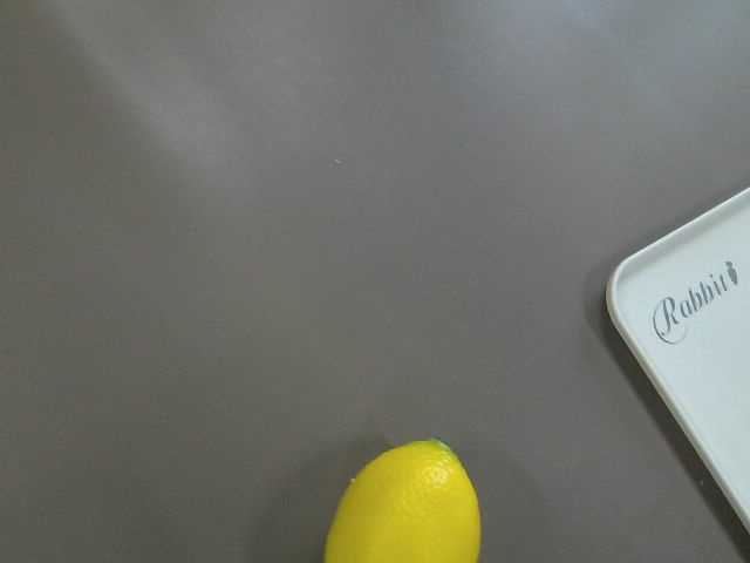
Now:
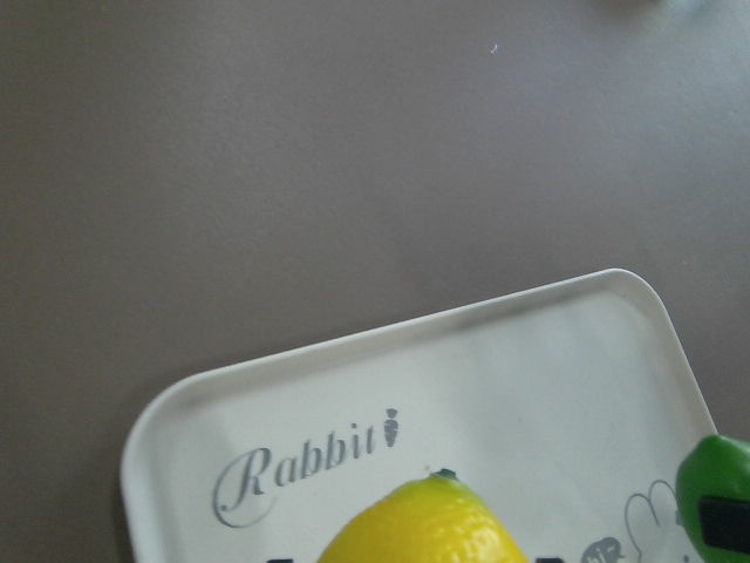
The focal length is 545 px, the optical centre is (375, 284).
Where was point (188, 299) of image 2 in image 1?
[588, 217]
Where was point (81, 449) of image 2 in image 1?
[574, 313]
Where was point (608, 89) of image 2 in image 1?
out of view
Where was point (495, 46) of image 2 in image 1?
out of view
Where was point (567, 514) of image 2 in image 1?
out of view
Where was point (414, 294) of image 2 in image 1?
[713, 185]
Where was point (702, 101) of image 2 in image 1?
out of view
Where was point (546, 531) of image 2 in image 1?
out of view
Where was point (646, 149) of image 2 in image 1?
out of view
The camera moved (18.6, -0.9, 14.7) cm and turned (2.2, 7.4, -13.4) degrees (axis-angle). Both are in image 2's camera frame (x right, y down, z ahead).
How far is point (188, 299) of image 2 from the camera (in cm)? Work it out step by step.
Match in image 1: (588, 217)
Lens distortion: small
Corrected for the turn = (588, 217) rotated by (-2.2, -7.4, 13.4) degrees = (517, 281)
Parallax in x = 517 − 188 = 329 px
Pixels from centre = 517 − 375 = 142 px
Depth = (focal length × move right − pixels from centre × move ahead) ÷ parallax = (545 × 18.6 − 142 × 14.7) ÷ 329 = (10137 − 2087.4) ÷ 329 = 8049.6 ÷ 329 = 24.5 cm
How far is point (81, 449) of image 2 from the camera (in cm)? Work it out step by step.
Match in image 1: (574, 313)
Lens distortion: small
Corrected for the turn = (574, 313) rotated by (-2.2, -7.4, 13.4) degrees = (485, 368)
Parallax in x = 485 − 81 = 404 px
Pixels from centre = 485 − 375 = 110 px
Depth = (focal length × move right − pixels from centre × move ahead) ÷ parallax = (545 × 18.6 − 110 × 14.7) ÷ 404 = (10137 − 1617) ÷ 404 = 8520 ÷ 404 = 21.1 cm
